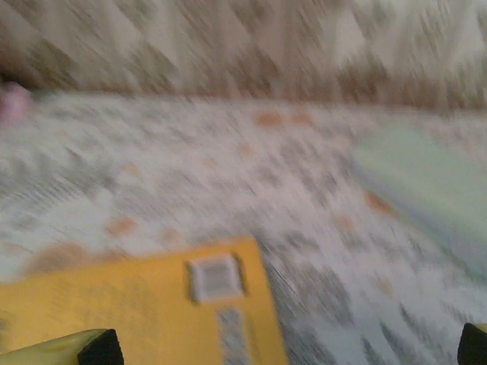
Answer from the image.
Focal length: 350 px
Question: Someone named the side of the barcode-like strip that the yellow book is on and got it wrong. Which side did they name, left or right?
Answer: right

Question: In the camera view, which side of the yellow book, right or left, faces away from the gripper?
Answer: left

